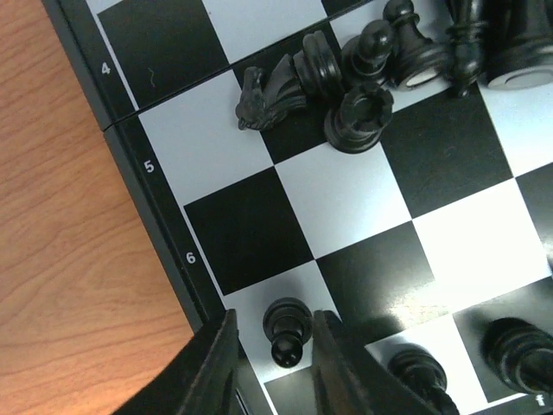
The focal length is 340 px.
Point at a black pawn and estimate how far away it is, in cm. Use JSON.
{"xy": [287, 319], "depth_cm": 10.0}
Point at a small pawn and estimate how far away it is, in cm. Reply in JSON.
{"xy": [365, 52], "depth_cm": 7.9}
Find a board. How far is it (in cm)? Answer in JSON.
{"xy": [417, 237], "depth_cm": 10.1}
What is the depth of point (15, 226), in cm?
12.8
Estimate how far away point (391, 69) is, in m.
0.09
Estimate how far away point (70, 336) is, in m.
0.13
